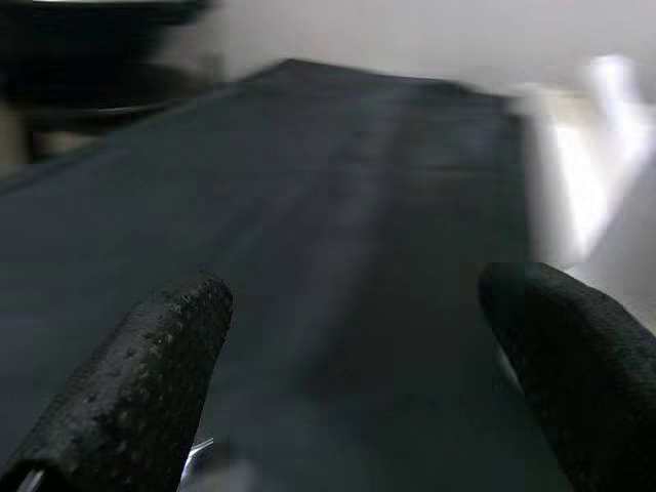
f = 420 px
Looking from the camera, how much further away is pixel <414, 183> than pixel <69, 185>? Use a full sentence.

Pixel <414, 183> is more remote from the camera than pixel <69, 185> by 0.084 metres.

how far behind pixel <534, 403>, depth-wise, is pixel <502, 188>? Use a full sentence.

Seen from the camera, pixel <502, 188> lies further off than pixel <534, 403> by about 0.318 metres.

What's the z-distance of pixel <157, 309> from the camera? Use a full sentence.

Pixel <157, 309> is at a depth of 0.073 metres.

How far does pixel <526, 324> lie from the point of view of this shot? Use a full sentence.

From the lens, pixel <526, 324> is about 0.083 metres away.

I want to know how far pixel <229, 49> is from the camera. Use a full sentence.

The picture puts pixel <229, 49> at a depth of 0.808 metres.

